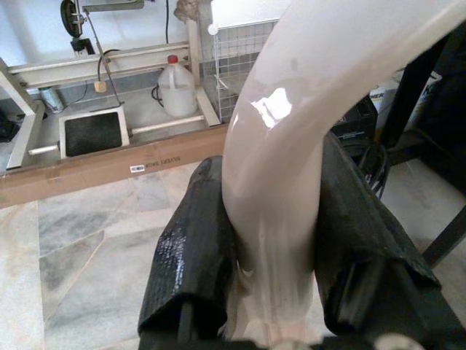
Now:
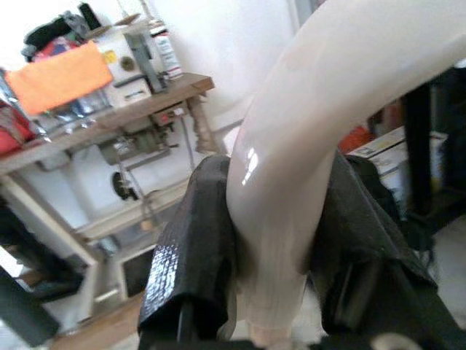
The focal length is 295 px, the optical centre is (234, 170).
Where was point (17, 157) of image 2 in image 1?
out of view
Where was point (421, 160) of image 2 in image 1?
[412, 91]
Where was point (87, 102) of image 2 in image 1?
out of view
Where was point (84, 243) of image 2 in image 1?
[22, 88]
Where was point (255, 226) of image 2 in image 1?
on the gripper
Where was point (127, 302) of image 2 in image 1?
[65, 161]
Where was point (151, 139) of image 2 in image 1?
out of view
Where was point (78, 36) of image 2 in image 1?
out of view
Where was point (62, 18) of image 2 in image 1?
out of view
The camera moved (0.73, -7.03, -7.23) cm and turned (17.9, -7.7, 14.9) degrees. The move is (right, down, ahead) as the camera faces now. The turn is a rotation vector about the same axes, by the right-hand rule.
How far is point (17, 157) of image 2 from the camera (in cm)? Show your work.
Same point in image 1: out of view, so can't triangulate
Depth ≈ 83.9 cm
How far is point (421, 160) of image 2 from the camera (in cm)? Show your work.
Same point in image 1: (412, 91)
Lens distortion: small
With the camera's turn undone = (412, 91) rotated by (-17.9, 7.7, -14.9) degrees = (442, 132)
Parallax in y = 132 − 160 = -28 px
Pixels from centre = 132 − 170 = -38 px
Depth = (focal length × move down − pixels from centre × move ahead) / parallax = (295 × (-7.03) − (-38) × (-7.23)) / (-28) = (-2073.85 − 274.74) / (-28) = -2348.59 / (-28) = 83.9 cm
